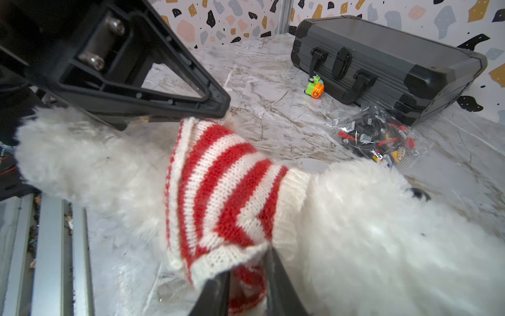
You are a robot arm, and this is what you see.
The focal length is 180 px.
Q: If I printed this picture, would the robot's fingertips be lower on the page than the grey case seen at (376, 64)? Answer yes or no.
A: Yes.
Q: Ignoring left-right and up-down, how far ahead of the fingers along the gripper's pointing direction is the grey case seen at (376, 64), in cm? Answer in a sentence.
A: Projected onto the approach axis, the distance from the fingertips to the grey case seen at (376, 64) comes to 29.5 centimetres.
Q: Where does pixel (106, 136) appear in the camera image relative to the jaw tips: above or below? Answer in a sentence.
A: In the camera image, pixel (106, 136) is above the jaw tips.
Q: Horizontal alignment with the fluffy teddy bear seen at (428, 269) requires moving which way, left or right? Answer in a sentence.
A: Measured against the claw, the fluffy teddy bear seen at (428, 269) lies right.
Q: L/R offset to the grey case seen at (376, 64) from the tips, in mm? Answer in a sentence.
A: Lining my fingers up with the grey case seen at (376, 64) takes a sideways move of 237 millimetres right.
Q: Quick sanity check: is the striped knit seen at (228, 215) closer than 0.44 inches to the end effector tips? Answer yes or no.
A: no
